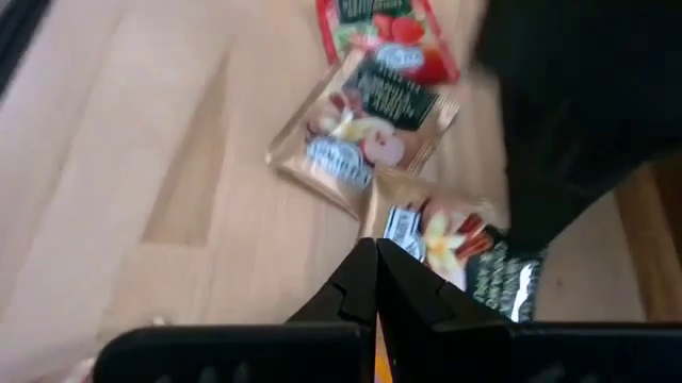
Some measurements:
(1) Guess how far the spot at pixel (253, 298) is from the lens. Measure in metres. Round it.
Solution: 0.14
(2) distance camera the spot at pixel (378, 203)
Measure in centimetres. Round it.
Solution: 16
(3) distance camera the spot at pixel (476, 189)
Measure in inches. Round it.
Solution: 6
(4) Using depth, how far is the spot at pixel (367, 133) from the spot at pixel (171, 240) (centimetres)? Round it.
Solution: 10
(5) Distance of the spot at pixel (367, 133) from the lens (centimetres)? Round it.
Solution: 16
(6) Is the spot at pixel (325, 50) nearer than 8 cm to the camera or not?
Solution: No
